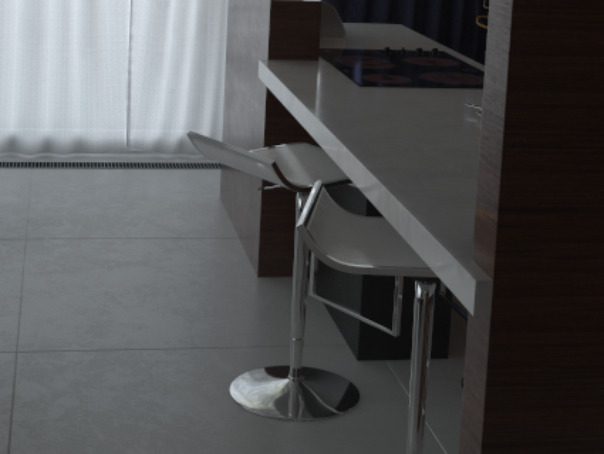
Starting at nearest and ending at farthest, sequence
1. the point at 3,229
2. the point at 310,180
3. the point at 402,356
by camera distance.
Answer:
the point at 310,180
the point at 402,356
the point at 3,229

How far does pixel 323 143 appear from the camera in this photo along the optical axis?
10.6 ft

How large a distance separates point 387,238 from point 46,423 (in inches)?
42.6

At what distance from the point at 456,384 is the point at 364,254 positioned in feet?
3.68

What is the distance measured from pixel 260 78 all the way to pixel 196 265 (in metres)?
0.75

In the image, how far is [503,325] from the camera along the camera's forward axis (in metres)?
2.12

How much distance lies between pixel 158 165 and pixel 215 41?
645mm

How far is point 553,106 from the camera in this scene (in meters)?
2.03

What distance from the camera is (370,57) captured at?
4352mm

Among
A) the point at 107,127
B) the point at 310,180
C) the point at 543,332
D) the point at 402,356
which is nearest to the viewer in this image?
the point at 543,332

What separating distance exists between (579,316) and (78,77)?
4118 millimetres

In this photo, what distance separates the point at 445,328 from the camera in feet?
12.4

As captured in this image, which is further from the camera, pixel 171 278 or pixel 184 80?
pixel 184 80

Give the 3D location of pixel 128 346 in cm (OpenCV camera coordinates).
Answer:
(-51, 34, 377)

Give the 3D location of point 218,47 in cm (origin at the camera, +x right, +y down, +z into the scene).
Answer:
(-40, -85, 595)

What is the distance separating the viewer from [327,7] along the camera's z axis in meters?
4.77

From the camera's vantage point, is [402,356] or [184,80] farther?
[184,80]

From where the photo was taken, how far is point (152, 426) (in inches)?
129

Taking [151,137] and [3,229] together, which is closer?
[3,229]

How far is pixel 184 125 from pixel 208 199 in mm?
810

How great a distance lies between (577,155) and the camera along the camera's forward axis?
206cm

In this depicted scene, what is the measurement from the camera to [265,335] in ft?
12.8

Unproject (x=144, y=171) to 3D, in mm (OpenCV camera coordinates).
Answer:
(-720, -252, 5755)
